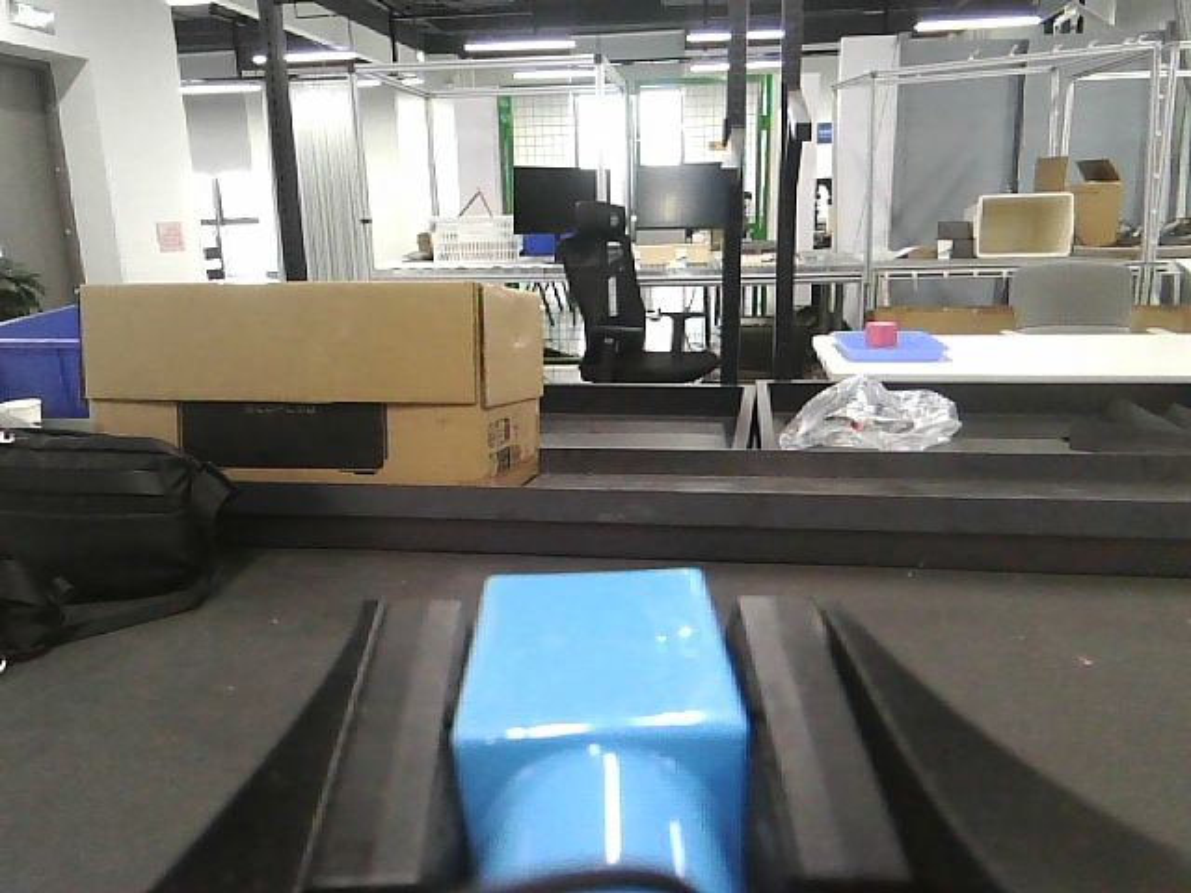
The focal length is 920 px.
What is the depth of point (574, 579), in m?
0.112
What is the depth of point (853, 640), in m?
0.099
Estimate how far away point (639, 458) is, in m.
1.149
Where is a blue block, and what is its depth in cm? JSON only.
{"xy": [602, 733], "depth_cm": 8.5}
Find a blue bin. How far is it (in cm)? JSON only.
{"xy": [40, 345], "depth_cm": 159.8}
